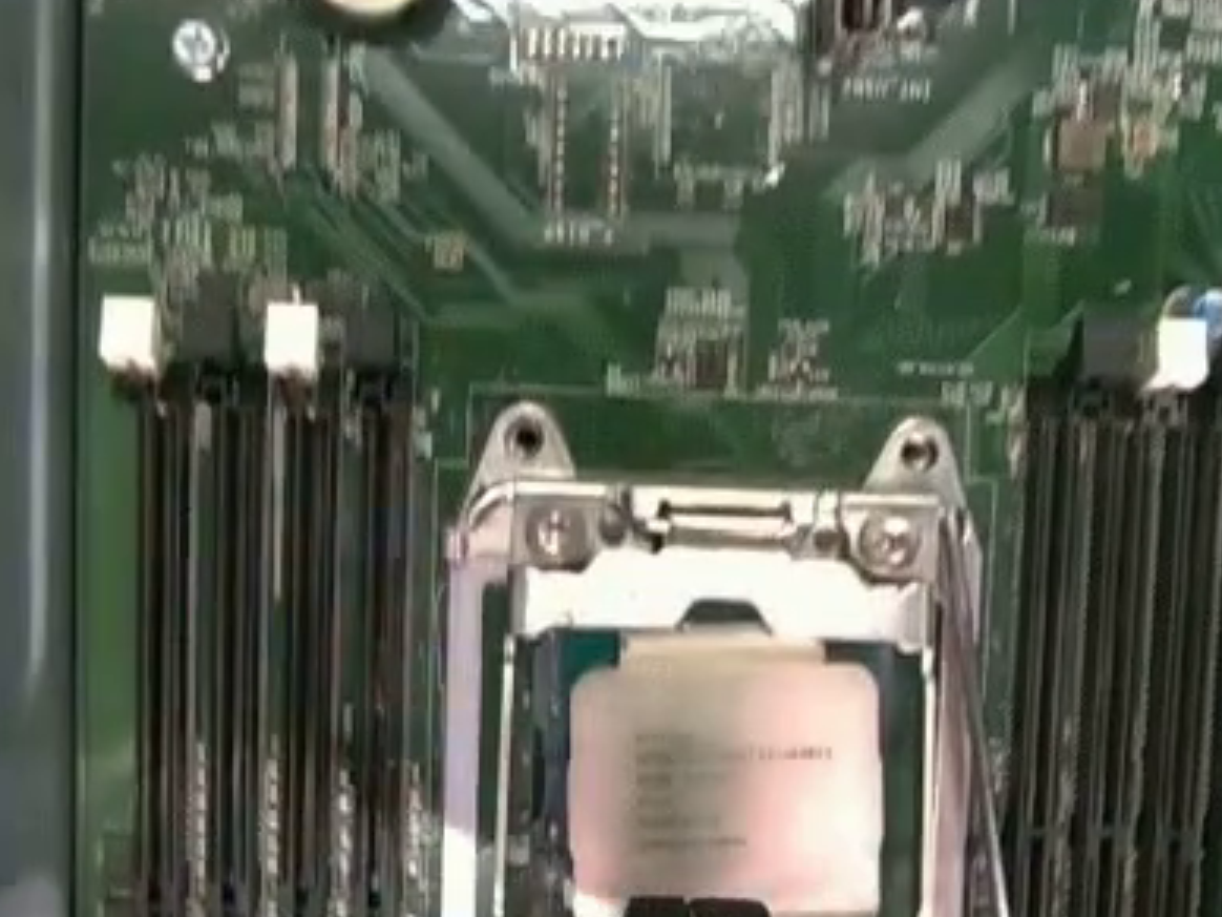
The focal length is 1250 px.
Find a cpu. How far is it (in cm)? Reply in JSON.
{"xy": [732, 779], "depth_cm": 17.4}
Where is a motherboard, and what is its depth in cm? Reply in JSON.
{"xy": [653, 171], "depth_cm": 17.7}
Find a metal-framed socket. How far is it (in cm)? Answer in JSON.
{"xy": [697, 530], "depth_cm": 17.4}
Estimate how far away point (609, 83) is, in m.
0.176
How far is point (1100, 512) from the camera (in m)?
0.179
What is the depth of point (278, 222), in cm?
17.5
